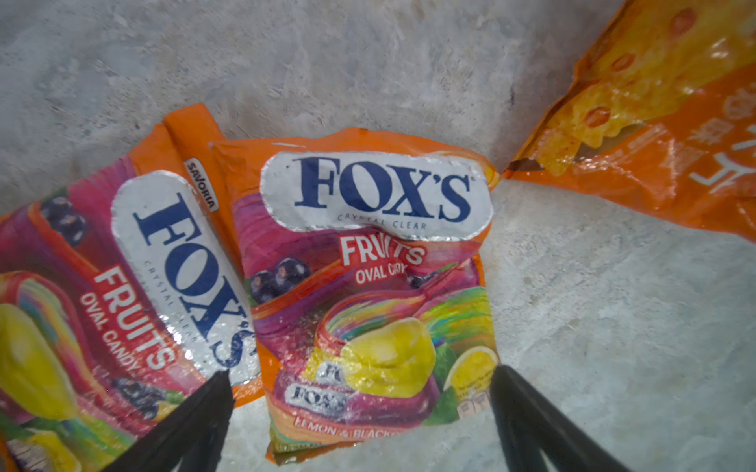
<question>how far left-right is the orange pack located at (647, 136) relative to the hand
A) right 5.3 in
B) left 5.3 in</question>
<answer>A)</answer>
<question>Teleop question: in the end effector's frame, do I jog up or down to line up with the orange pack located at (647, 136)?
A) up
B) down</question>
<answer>A)</answer>
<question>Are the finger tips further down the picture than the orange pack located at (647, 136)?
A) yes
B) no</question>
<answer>A)</answer>
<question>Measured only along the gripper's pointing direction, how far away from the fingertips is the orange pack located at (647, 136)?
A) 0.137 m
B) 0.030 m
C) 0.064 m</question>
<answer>C)</answer>
